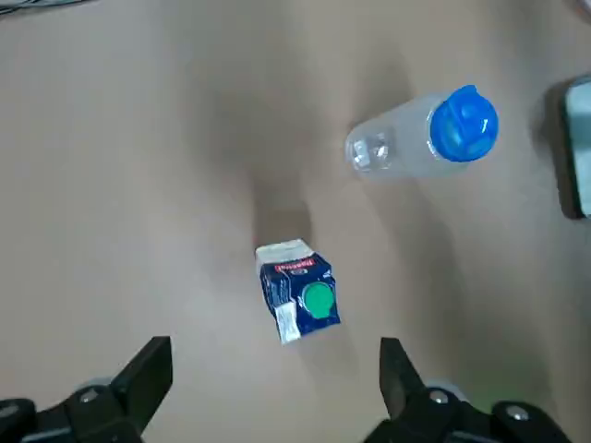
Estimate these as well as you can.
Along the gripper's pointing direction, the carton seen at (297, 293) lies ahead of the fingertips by 8 inches.
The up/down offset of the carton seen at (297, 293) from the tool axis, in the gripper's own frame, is 2 inches down.
